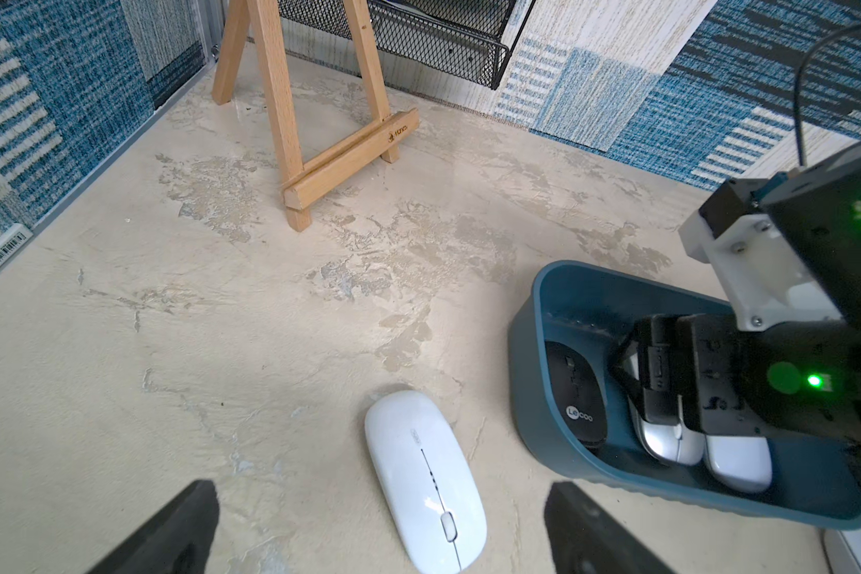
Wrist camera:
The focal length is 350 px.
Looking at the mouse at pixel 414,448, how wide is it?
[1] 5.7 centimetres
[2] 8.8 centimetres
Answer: 1
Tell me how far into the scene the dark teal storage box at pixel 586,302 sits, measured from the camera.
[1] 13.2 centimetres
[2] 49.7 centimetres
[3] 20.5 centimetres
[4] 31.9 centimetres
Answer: 4
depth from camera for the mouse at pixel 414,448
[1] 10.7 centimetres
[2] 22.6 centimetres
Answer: 2
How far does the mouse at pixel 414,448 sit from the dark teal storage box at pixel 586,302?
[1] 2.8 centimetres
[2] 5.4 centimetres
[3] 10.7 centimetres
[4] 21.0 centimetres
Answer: 4
